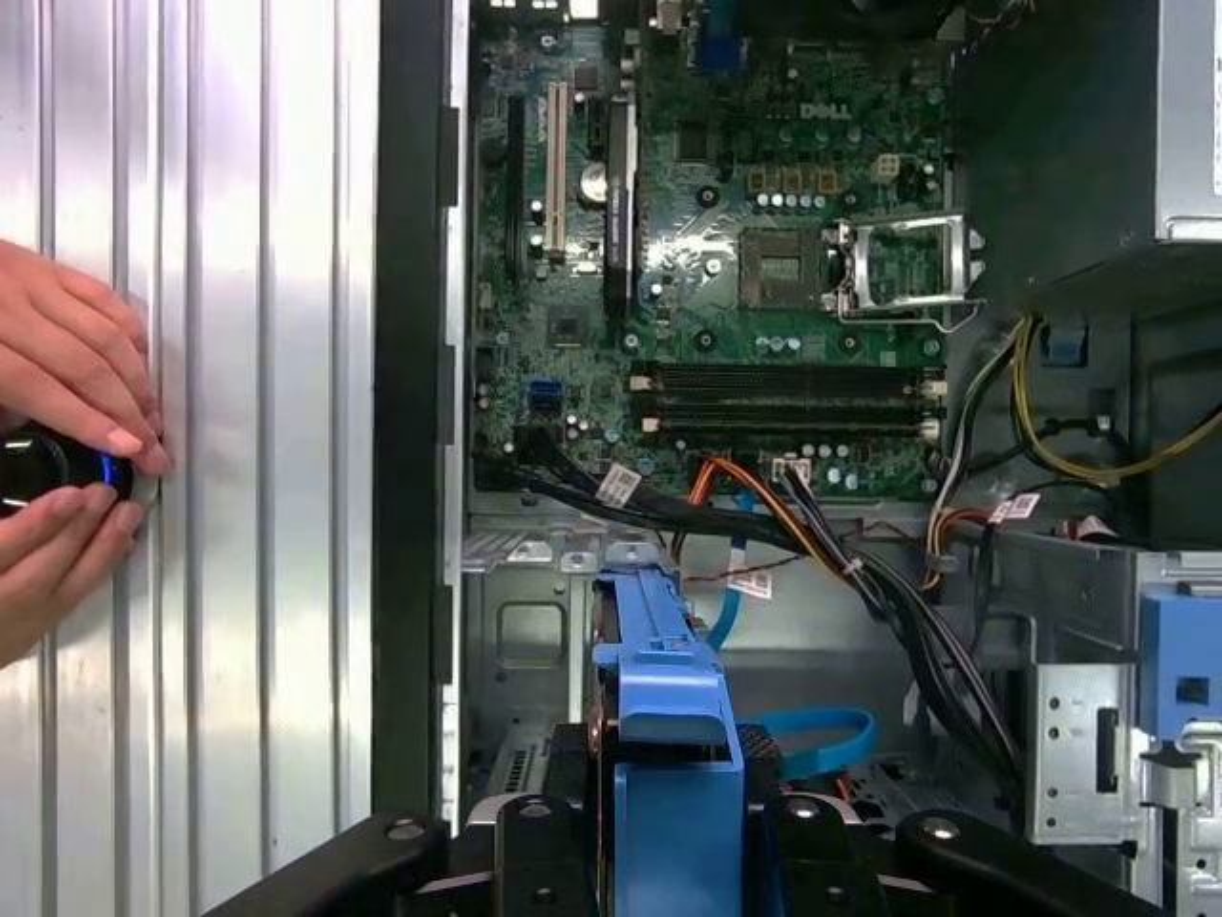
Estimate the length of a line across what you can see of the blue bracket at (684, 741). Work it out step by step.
True size ≈ 2.0 cm
Endpoints: (620, 747), (736, 738)
Size in the image = √((736 - 620)² + (747 - 738)²) = 116 px
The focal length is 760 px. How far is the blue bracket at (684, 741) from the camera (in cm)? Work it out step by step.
Distance from the camera = focal length · true size / size in the image = 760 · 2.0 / 116 = 13.1 cm
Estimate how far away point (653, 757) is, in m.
0.13
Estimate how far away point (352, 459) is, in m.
0.41
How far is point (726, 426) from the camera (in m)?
0.39
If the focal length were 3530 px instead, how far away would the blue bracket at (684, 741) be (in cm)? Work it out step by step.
Distance from the camera = focal length · true size / size in the image = 3530 · 2.0 / 116 = 60.9 cm
